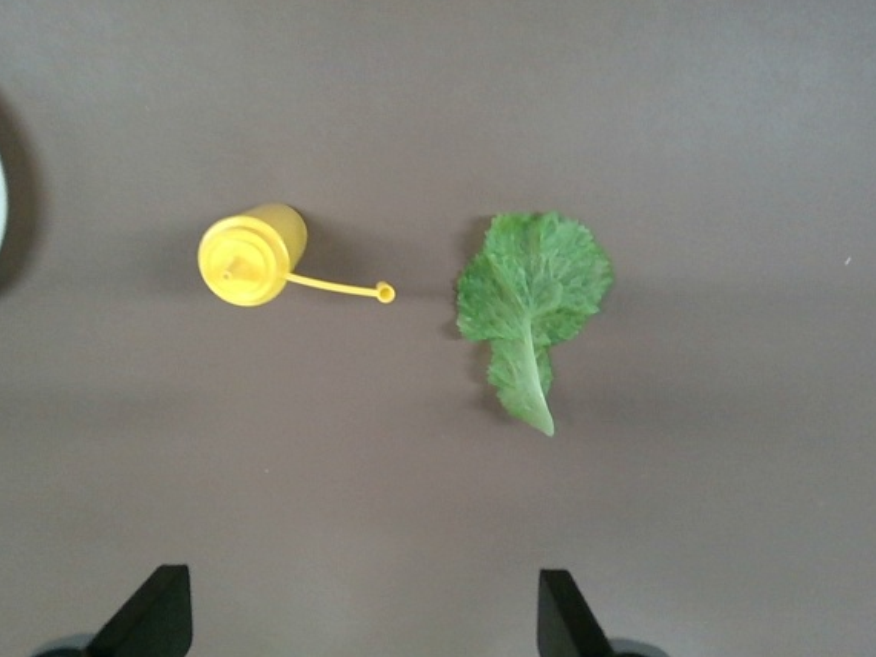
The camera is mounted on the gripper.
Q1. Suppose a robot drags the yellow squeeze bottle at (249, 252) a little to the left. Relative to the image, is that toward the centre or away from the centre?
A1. away from the centre

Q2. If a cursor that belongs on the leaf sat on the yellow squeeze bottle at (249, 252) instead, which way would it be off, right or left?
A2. left

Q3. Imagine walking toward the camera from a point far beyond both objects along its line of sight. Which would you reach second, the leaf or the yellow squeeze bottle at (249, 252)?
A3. the yellow squeeze bottle

